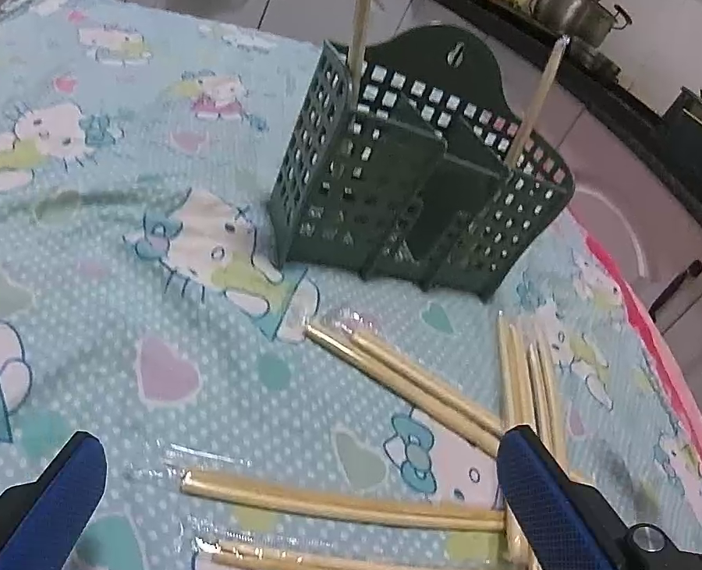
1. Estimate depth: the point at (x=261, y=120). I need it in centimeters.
It's roughly 41 centimeters from the lens.
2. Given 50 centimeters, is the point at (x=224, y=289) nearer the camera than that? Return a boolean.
True
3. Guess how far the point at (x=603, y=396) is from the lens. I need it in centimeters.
34 centimeters, roughly.
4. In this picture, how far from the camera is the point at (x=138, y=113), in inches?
It's about 13 inches away.
